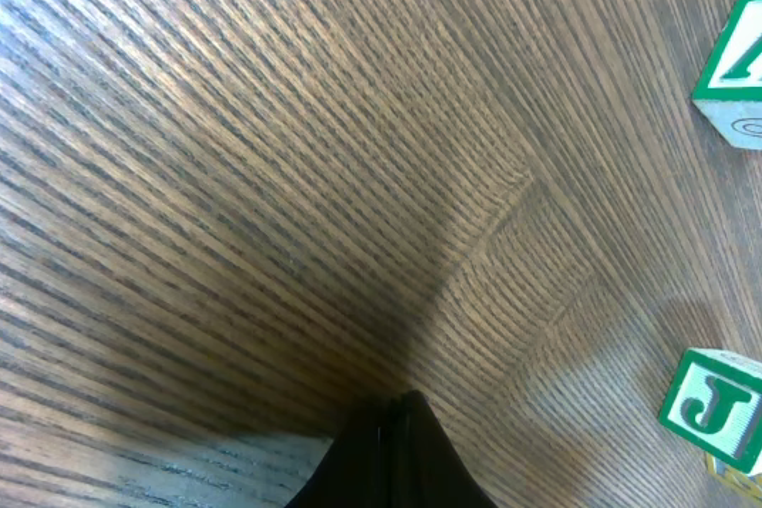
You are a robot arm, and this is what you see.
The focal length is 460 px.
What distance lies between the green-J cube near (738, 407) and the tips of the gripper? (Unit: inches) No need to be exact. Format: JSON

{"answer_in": 5}

